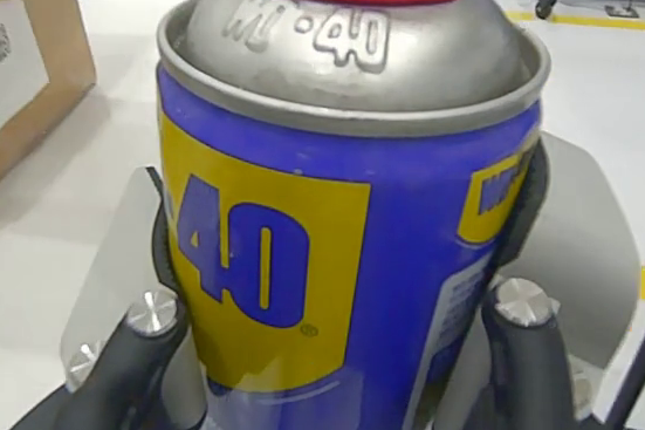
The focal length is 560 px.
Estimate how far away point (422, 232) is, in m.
0.081
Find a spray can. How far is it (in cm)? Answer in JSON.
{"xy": [350, 107], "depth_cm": 7.3}
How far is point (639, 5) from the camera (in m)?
2.269
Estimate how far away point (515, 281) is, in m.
0.089
